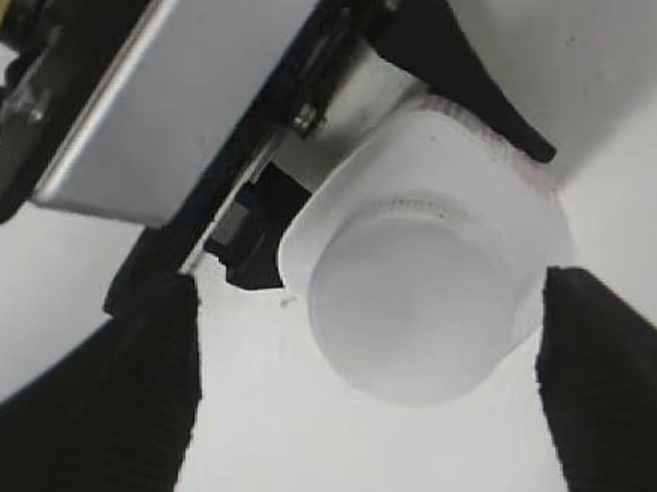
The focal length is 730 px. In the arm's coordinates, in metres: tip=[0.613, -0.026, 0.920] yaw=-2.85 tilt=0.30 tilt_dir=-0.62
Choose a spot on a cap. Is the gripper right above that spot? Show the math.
Cap: at (415, 311)
Spot straight below the gripper: (386, 296)
Offset right in the image: about 0.005 m
Offset up in the image: about -0.003 m
Image right, in the arm's axes = (cos(yaw), sin(yaw)) = (cos(-2.85), sin(-2.85)) = (-0.958, -0.287)
Image up, in the arm's axes = (-sin(yaw), cos(yaw)) = (0.287, -0.958)
Move = offset right * image right + offset up * image up = 0.005 * (-0.958, -0.287) + (-0.003) * (0.287, -0.958) = (-0.006, 0.001) m
Target = tip + move = (0.613, -0.026) + (-0.006, 0.001) = (0.607, -0.025) m
Length of the move = sqrt((-0.006)^2 + 0.001^2) = 0.006 m
Lined up (within 0.02 m)? 0.006 < 0.02, so yes
